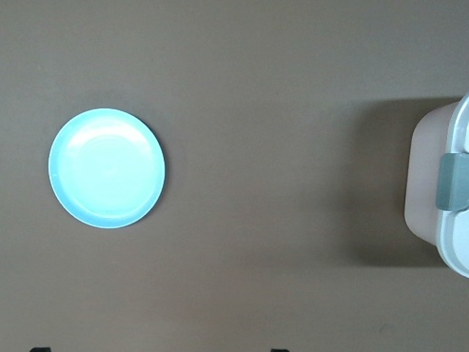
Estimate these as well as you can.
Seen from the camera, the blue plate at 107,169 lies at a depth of 59.0cm.
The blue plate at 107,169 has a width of 18.3cm.
